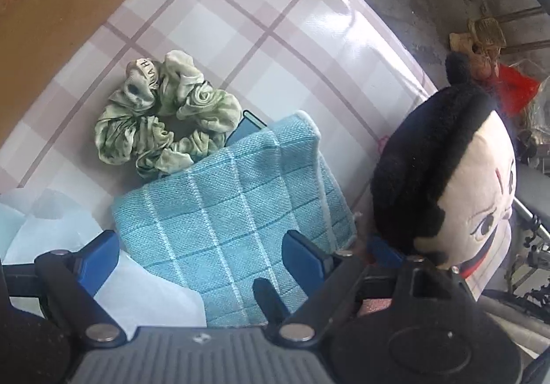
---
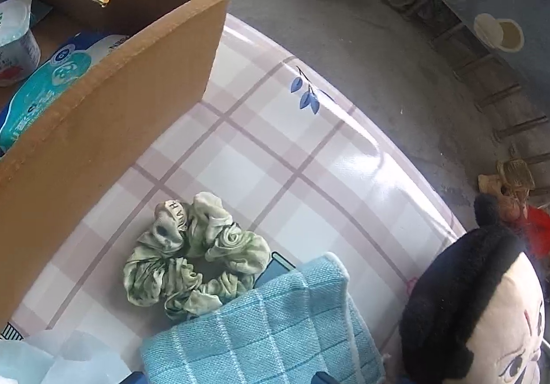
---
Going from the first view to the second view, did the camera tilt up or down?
Up.
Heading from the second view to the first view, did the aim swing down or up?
Down.
